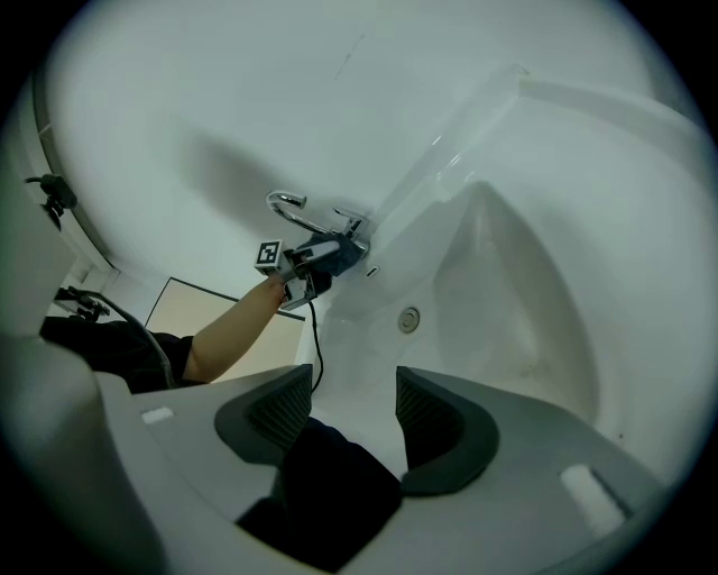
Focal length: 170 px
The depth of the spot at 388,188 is 34 cm.
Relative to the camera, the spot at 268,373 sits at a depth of 8 cm.
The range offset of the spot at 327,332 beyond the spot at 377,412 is 23 cm.
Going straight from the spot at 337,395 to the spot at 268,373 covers 53 cm.
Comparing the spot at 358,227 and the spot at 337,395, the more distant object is the spot at 337,395.
